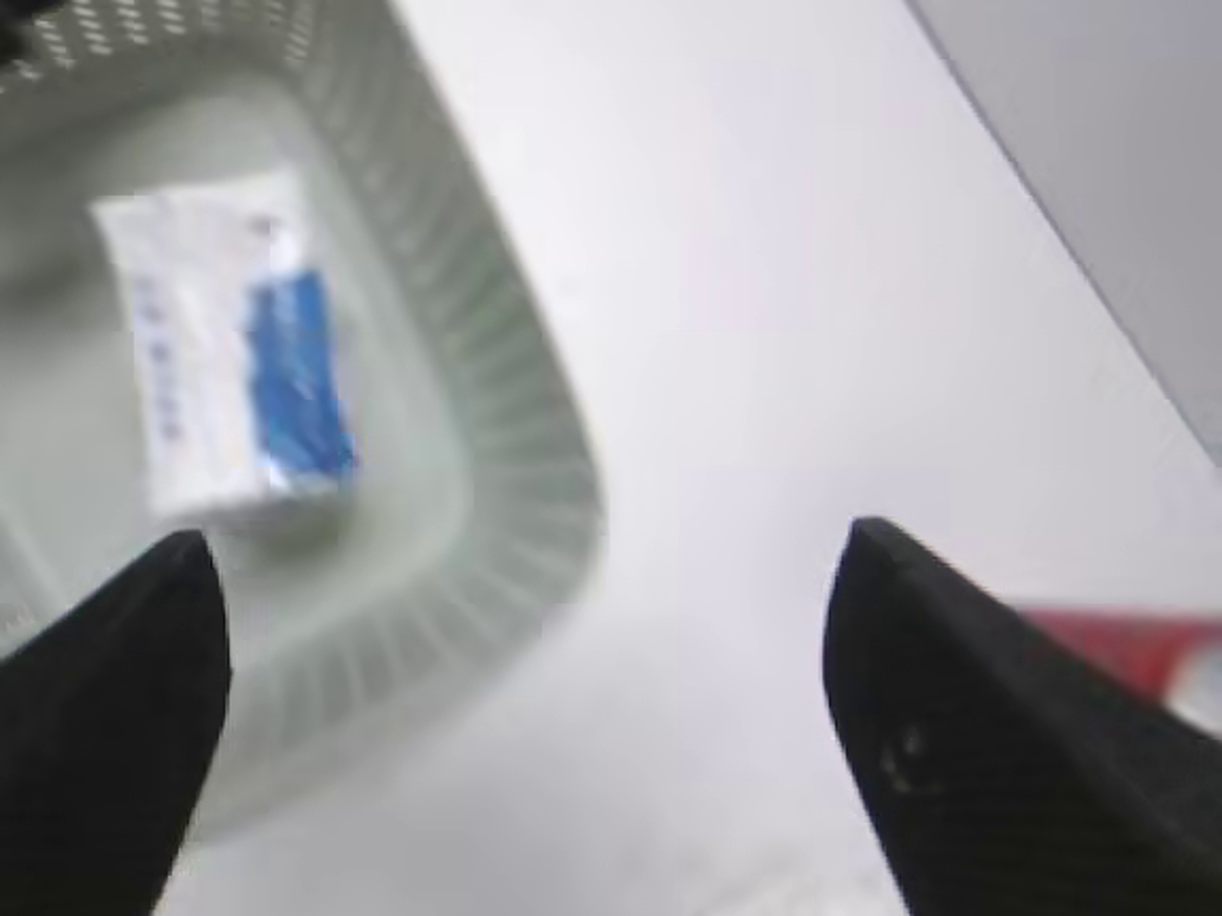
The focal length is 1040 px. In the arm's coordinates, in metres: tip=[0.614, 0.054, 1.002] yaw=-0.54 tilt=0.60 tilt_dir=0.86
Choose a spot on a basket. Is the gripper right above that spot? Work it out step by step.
Basket: pixel (228, 49)
Going straight down, the gripper lands at: (447, 582)
Offset right in the picture: about -0.076 m
Offset up in the picture: about 0.185 m
Picture right, in the arm's axes = (cos(yaw), sin(yaw)) = (cos(-0.54), sin(-0.54)) = (0.858, -0.514)
Picture up, in the arm's axes = (-sin(yaw), cos(yaw)) = (0.514, 0.858)
Move = offset right * picture right + offset up * picture up = -0.076 * (0.858, -0.514) + 0.185 * (0.514, 0.858) = (0.030, 0.198) m
Target = tip + move = (0.614, 0.054) + (0.030, 0.198) = (0.644, 0.252) m
Distance to move = sqrt(0.030^2 + 0.198^2) = 0.200 m
Lined up (within 0.02 m)? 0.200 >= 0.02, so no
